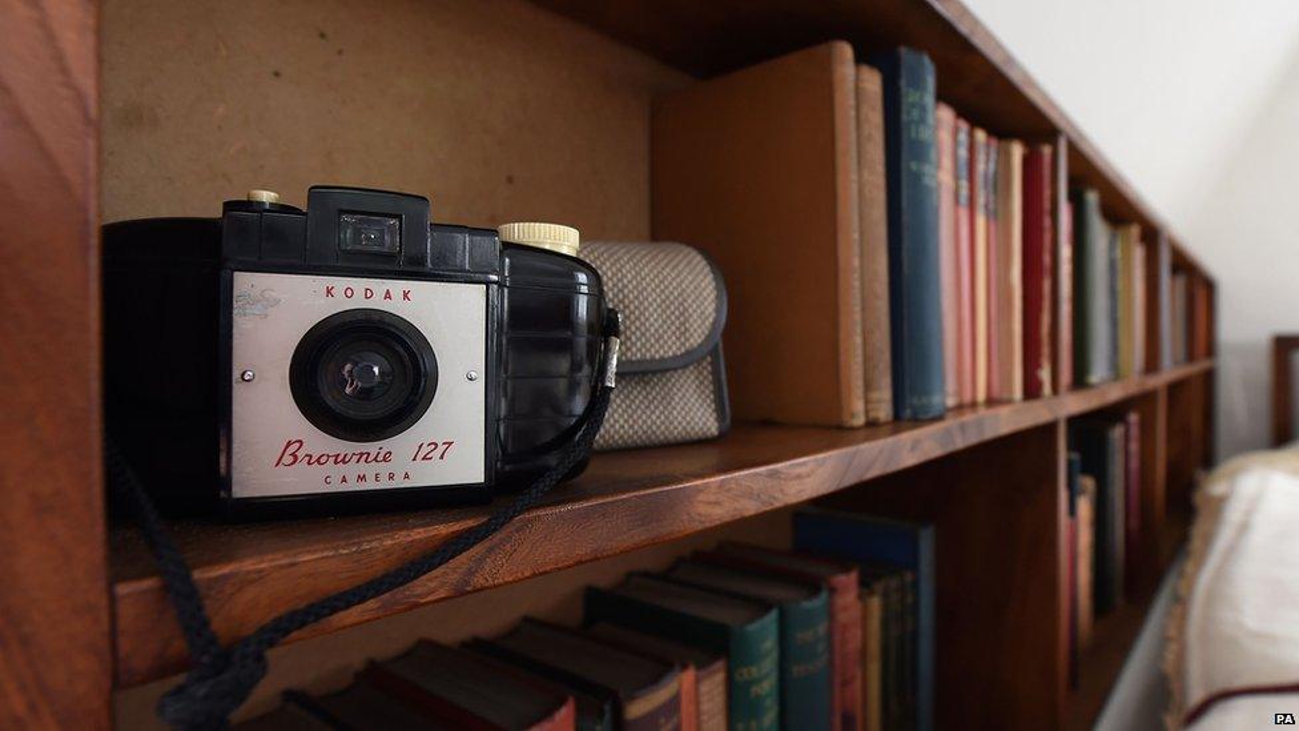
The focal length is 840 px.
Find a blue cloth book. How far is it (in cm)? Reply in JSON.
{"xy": [913, 235], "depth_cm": 40.4}
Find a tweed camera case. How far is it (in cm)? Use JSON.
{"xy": [664, 344], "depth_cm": 33.4}
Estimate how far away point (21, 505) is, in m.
0.16
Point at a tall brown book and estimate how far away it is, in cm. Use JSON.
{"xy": [773, 225], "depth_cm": 40.6}
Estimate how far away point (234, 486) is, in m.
0.20
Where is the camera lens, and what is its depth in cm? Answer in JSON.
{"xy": [364, 374], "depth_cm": 20.8}
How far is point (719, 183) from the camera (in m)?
0.44
